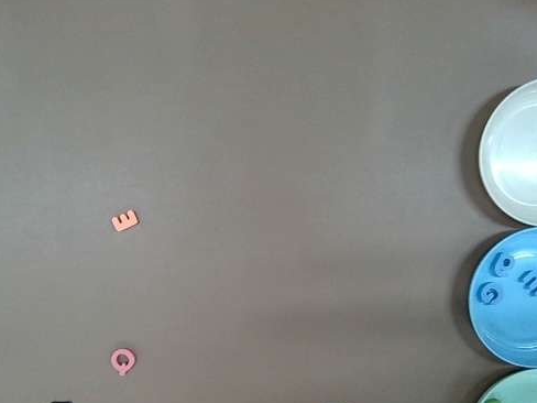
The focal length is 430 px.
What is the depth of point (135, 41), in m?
0.570
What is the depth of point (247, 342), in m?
0.610
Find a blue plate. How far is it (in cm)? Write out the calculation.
Location: (523, 286)
Edge pixels: (522, 230), (522, 366)
Span in the image = 366 - 230 = 136 px
True span ≈ 19.1 cm
Distance = focal length × true span / span in the image = 430 × 19.1 / 136 = 60.4 cm
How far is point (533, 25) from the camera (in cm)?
57.7
